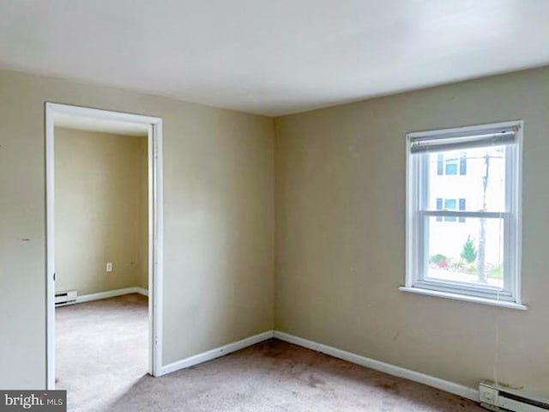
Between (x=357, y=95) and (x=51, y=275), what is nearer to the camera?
(x=51, y=275)

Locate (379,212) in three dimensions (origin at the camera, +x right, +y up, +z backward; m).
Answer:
(0.90, -0.05, -3.51)

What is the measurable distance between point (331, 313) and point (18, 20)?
3.24 meters

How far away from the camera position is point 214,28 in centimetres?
199

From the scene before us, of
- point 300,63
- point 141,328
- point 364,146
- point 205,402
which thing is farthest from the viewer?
point 141,328

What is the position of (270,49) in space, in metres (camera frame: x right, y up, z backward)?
(-0.02, 0.87, -2.29)

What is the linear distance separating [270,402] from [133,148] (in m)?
4.50

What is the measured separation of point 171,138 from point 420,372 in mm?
2801

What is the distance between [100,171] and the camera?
5879 millimetres

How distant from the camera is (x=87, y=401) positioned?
118 inches

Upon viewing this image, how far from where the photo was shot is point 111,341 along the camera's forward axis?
167 inches

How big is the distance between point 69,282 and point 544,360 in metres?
5.42

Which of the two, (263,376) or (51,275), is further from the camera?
(263,376)

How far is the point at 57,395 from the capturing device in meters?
2.98

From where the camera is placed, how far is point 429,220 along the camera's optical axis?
3.29m

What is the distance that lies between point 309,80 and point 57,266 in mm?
4426

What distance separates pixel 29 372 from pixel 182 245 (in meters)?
1.42

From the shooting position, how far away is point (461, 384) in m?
3.04

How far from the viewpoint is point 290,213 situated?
13.9 feet

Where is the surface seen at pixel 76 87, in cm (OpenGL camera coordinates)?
(-142, 86, -296)

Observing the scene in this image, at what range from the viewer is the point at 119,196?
6.09 metres

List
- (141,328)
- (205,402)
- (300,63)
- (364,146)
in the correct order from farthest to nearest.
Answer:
1. (141,328)
2. (364,146)
3. (205,402)
4. (300,63)

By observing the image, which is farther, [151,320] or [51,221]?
[151,320]
